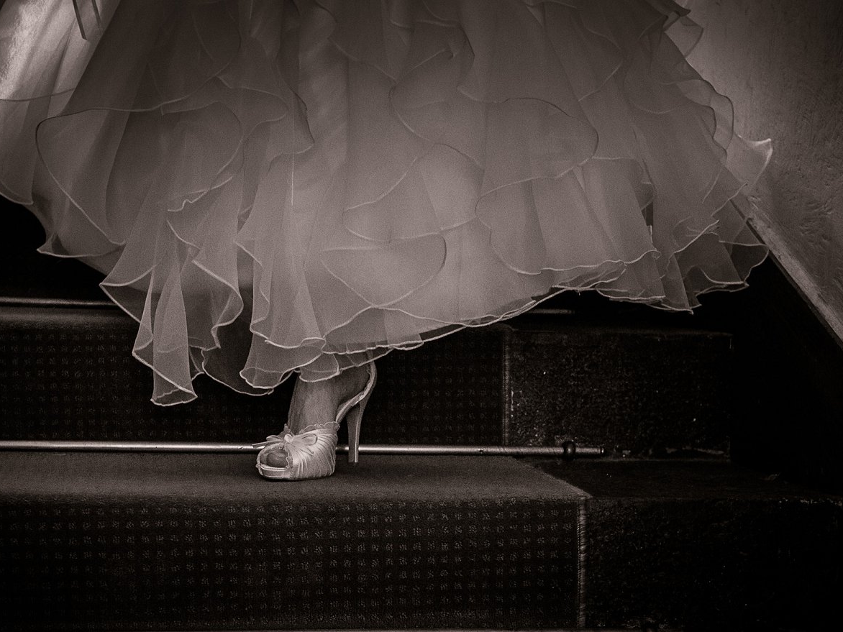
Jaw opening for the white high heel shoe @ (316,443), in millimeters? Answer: Around 64 mm
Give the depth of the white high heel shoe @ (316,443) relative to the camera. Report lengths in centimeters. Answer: Around 179.5 cm
